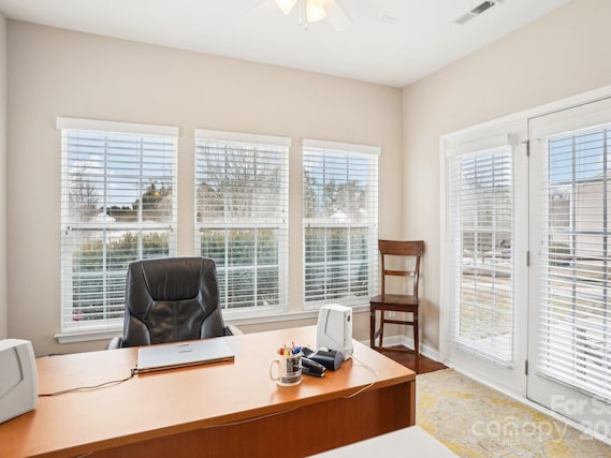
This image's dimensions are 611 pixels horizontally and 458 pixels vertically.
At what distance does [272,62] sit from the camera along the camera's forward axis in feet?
11.4

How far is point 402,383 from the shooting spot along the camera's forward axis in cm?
162

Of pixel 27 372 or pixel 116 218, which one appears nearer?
pixel 27 372

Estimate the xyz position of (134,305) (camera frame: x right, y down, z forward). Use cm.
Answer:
(-99, 44, 225)

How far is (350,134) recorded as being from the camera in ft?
12.6

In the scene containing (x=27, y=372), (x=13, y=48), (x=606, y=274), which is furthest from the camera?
(x=13, y=48)

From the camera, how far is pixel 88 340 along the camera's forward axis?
2.99 m

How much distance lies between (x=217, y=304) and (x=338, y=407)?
1.15 m

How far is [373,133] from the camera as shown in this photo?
3951 millimetres

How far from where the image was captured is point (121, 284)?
10.1 feet

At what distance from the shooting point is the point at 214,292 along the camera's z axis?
8.05 feet

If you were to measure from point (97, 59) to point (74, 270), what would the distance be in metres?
1.62

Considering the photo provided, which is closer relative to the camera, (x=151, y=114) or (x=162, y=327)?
(x=162, y=327)

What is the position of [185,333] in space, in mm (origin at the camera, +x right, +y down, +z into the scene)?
(-733, 636, 2358)

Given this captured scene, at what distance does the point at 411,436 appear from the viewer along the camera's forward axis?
105 cm

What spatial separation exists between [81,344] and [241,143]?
2.05m

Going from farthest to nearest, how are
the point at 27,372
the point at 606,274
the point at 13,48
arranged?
the point at 13,48, the point at 606,274, the point at 27,372

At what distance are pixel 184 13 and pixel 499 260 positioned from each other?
2.97m

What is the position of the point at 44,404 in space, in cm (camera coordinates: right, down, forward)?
(-90, 61, 135)

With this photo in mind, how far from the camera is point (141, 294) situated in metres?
2.27

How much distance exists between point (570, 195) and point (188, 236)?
2845 millimetres

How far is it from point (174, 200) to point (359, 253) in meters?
1.85

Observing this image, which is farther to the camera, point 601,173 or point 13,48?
point 13,48
